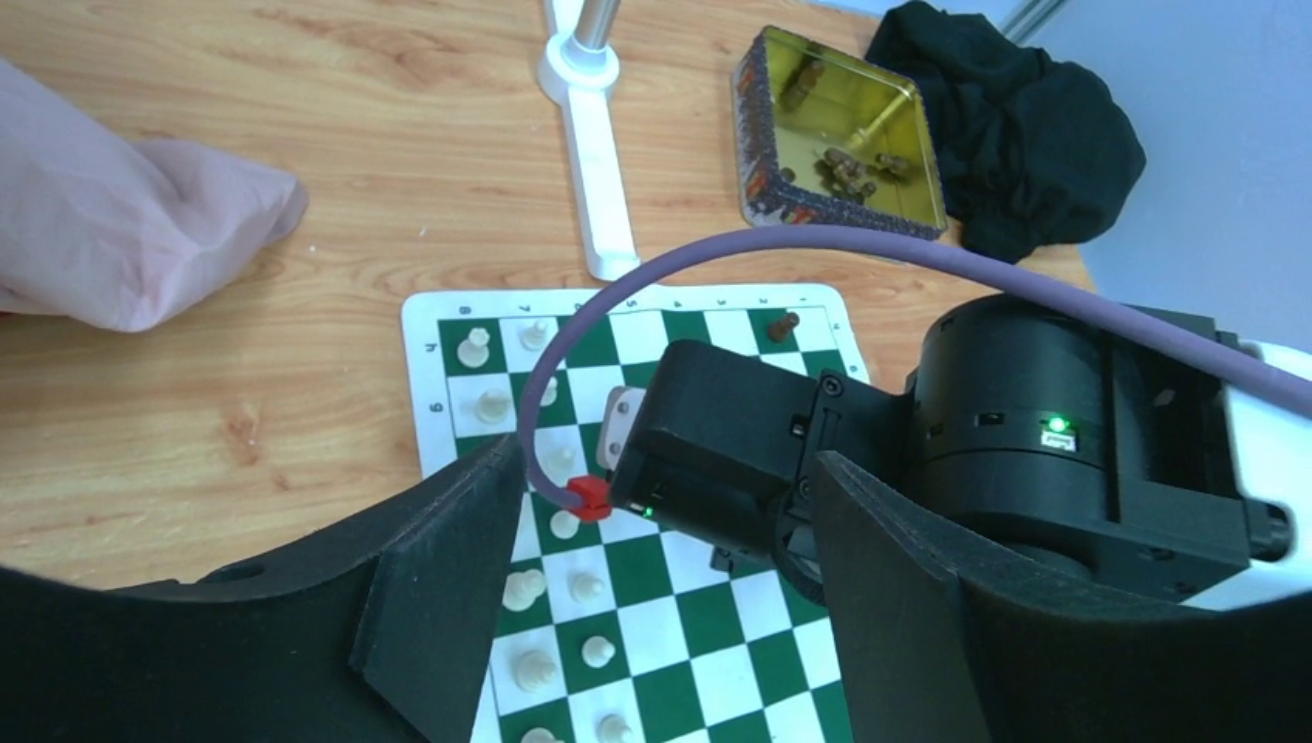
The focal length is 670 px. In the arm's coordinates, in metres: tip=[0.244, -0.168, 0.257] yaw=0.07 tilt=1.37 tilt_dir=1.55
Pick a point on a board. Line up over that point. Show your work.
Board: pixel (721, 672)
Where the gripper would land: (485, 607)
Offset right in the image ~ 0.140 m
Offset up in the image ~ -0.026 m
Image right, in the arm's axes = (cos(yaw), sin(yaw)) = (cos(0.07), sin(0.07)) = (0.998, 0.070)
Image up, in the arm's axes = (-sin(yaw), cos(yaw)) = (-0.070, 0.998)
Move = offset right * image right + offset up * image up = 0.140 * (0.998, 0.070) + (-0.026) * (-0.070, 0.998) = (0.142, -0.016) m
Target = tip + move = (0.244, -0.168) + (0.142, -0.016) = (0.386, -0.184) m
Distance to move = sqrt(0.142**2 + (-0.016)**2) = 0.143 m
Lined up already (within 0.02 m)? 0.143 >= 0.02, so no
